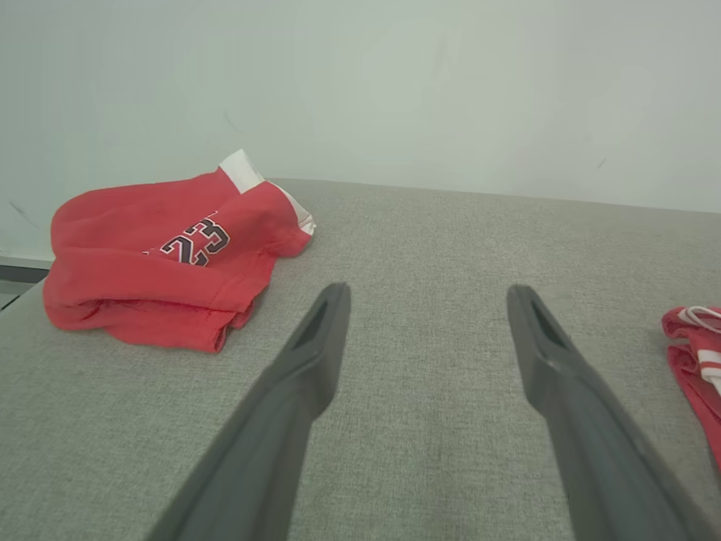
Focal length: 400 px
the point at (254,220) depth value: 0.287 metres.
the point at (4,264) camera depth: 0.887 metres.
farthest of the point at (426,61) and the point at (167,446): The point at (426,61).
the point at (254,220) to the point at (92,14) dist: 0.560 metres.
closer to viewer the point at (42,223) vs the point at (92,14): The point at (92,14).
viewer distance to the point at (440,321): 0.248 metres.
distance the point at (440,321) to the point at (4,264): 1.021 metres.
